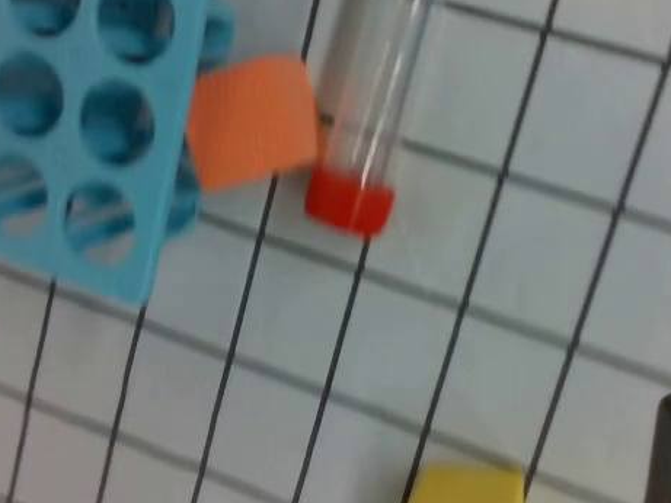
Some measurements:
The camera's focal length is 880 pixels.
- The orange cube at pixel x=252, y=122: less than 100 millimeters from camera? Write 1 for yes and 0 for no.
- 0
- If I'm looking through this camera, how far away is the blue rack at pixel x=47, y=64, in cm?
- That's 28.2 centimeters.
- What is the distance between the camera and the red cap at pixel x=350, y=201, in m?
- That's 0.291 meters.
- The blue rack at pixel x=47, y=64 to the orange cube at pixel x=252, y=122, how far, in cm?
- My estimate is 6.6 centimeters.
